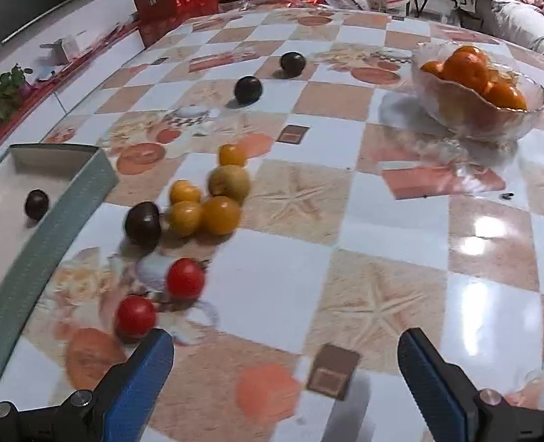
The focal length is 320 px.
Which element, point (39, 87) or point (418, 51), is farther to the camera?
point (39, 87)

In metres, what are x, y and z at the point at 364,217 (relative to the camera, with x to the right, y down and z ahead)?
(0.055, -0.003, 0.183)

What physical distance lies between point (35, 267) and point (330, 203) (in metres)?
0.208

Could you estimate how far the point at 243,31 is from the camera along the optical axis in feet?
1.418

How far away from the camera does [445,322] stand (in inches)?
5.33

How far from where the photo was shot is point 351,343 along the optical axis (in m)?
0.138

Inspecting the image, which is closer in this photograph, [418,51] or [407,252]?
[407,252]

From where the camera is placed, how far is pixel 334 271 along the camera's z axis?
0.537ft

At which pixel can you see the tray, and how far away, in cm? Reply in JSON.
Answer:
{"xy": [35, 251], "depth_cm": 17.2}

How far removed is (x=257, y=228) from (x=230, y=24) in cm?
45.1

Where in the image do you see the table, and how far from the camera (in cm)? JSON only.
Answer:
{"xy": [394, 257], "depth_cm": 16.3}

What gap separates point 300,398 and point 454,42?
0.476 meters

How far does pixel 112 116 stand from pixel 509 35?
1809 mm

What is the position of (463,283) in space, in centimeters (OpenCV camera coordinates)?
(10.4, 3.2, 14.6)

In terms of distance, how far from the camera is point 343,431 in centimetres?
11.3

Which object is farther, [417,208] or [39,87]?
[39,87]

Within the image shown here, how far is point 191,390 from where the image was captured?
0.135 metres

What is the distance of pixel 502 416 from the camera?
51mm

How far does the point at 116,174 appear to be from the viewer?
23.9 cm
